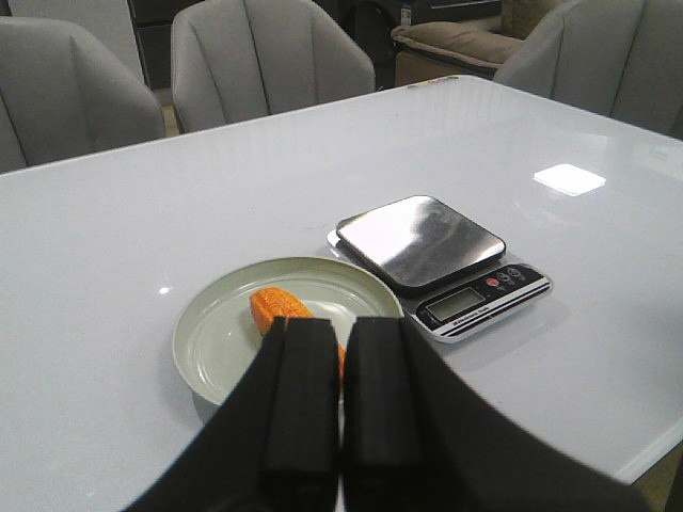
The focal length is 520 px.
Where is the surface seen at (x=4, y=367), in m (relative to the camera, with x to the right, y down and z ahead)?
(-0.291, 0.117, 0.454)

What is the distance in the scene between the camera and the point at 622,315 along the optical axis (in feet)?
1.628

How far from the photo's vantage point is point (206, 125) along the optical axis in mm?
1135

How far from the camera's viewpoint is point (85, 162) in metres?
0.816

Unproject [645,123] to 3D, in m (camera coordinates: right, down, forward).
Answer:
(0.649, -0.234, 1.132)

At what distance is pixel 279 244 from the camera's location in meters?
0.607

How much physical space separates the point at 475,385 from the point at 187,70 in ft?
3.028

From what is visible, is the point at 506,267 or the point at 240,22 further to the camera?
the point at 240,22

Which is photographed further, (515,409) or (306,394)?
(515,409)

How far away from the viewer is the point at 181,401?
0.415 m

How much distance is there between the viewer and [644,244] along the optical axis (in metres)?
0.593

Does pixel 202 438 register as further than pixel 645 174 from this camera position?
No

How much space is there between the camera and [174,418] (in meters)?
0.403

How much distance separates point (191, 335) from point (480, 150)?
1.814 feet

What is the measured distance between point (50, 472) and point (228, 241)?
0.301 meters

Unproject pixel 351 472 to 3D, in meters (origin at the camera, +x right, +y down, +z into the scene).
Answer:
(0.001, 0.035, 0.078)

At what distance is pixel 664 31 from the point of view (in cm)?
105.5

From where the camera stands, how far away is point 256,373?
3.57 inches

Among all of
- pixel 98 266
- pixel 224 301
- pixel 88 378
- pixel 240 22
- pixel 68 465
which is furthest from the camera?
pixel 240 22

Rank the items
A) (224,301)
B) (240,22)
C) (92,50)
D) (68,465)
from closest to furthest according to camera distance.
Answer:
(68,465) < (224,301) < (92,50) < (240,22)

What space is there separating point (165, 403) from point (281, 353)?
0.360 meters

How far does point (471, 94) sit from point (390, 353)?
3.395 feet

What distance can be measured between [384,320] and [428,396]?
0.114 feet
